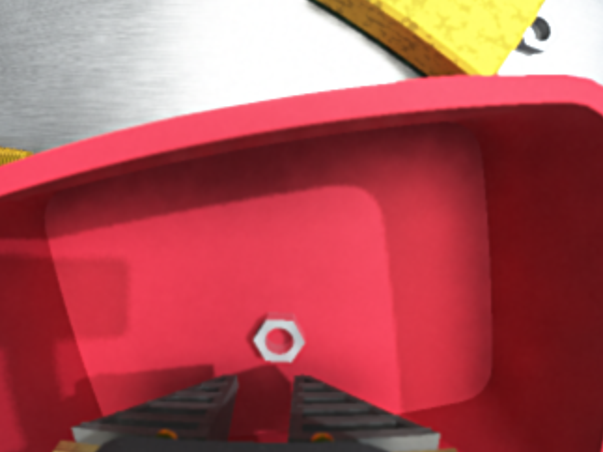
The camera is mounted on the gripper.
Operator: Which is closer to the end-of-arm tool, the nut at [273, 348] or the nut at [546, 34]?
Robot: Between the nut at [273, 348] and the nut at [546, 34], my fingertips are closest to the nut at [273, 348].
Operator: how far in front of the tool tip is point [36, 120], along the approach
Robot: The fingertips would come level with point [36, 120] after a forward move of 1.1 inches.
Operator: How should the TCP move vertically in its camera image, up or down, to point straight at the bin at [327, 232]?
Robot: To aim directly at the bin, the end effector must shift, in its own camera frame, up.
